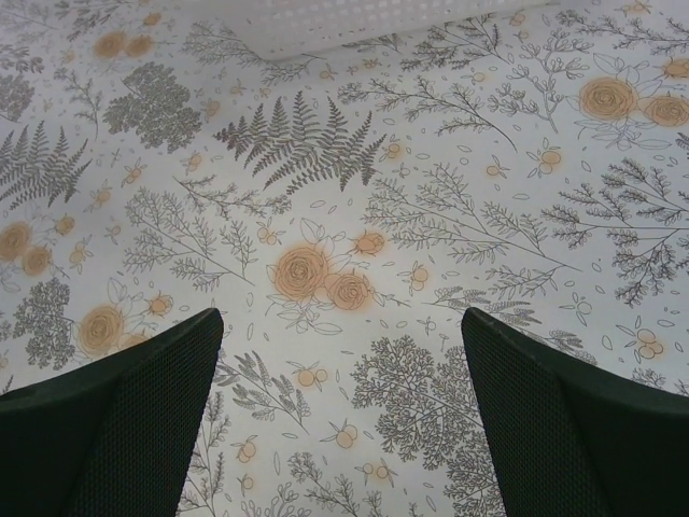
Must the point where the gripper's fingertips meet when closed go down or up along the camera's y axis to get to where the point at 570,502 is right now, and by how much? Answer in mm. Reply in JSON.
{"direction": "down", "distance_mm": 26}

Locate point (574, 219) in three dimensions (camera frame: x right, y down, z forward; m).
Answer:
(0.158, -0.030, 0.289)

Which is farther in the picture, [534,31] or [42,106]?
[42,106]

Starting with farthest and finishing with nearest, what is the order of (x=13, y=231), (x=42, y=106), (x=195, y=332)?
1. (x=42, y=106)
2. (x=13, y=231)
3. (x=195, y=332)

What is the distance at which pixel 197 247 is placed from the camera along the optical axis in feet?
1.136

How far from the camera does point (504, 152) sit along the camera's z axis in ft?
1.042

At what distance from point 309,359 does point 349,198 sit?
12.6 centimetres

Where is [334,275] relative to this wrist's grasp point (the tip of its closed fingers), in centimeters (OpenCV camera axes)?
(-0.6, -1.0, 16.3)

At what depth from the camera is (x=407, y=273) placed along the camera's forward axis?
30.1 centimetres

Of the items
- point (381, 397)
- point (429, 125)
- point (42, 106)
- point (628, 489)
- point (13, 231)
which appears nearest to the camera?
point (628, 489)

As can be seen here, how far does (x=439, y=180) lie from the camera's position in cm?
32.1

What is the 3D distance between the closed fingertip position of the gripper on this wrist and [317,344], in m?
0.154

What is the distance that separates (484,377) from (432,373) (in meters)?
0.153

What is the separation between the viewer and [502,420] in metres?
0.112

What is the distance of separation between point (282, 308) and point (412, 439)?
127 millimetres

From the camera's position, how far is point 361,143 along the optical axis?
347 mm

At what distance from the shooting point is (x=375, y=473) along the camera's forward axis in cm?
26.1

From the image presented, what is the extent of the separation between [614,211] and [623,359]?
99mm

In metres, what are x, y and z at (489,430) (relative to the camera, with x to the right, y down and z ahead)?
(0.042, 0.049, 0.123)

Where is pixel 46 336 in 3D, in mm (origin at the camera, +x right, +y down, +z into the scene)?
(-248, 61, 348)

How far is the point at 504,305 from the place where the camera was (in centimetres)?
27.9

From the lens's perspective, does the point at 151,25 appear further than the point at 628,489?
Yes

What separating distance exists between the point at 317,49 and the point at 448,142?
15.7 cm

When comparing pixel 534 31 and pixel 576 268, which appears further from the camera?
pixel 534 31

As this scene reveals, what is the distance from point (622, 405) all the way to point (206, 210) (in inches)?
13.37

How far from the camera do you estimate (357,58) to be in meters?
0.381

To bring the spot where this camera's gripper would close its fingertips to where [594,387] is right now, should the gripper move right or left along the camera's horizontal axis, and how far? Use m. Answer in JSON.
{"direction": "right", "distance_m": 0.049}
